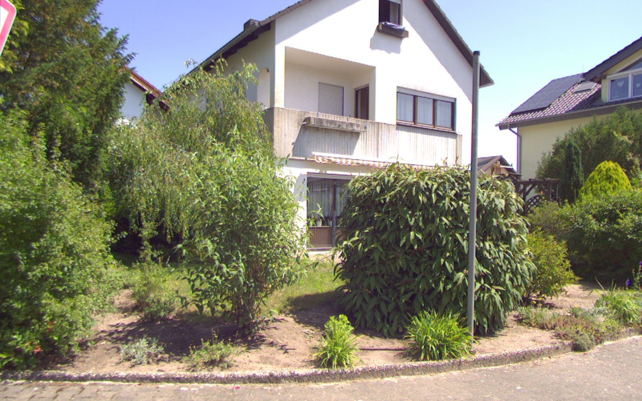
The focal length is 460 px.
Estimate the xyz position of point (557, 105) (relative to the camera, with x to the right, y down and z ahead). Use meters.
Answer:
(12.95, -5.03, 25.94)

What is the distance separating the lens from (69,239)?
3.70 metres

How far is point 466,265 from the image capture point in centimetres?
454

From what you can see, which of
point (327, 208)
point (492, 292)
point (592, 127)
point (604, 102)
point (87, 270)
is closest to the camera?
point (87, 270)

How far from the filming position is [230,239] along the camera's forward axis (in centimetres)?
453

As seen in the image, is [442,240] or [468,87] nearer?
[468,87]

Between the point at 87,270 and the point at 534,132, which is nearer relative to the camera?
the point at 87,270

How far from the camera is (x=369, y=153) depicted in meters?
13.5

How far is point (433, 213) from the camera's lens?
510 cm

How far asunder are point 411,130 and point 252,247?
10845mm

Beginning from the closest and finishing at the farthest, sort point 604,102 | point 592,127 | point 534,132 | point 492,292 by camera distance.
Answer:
1. point 492,292
2. point 592,127
3. point 604,102
4. point 534,132

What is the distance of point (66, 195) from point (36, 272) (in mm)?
682

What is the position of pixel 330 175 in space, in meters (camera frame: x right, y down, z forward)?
(0.27, -0.67, 12.87)

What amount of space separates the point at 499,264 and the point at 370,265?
1.42m

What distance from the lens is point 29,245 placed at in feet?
11.6

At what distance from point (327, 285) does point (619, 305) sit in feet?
12.4

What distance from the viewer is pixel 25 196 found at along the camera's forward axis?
344 centimetres

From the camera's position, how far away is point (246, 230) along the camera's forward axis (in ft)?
15.6

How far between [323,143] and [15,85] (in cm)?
750

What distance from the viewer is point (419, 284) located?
5082mm

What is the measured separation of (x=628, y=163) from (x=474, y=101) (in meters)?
14.9

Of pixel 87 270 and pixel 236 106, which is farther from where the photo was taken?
pixel 236 106

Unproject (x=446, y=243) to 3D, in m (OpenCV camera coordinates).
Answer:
(1.35, 0.45, 5.02)
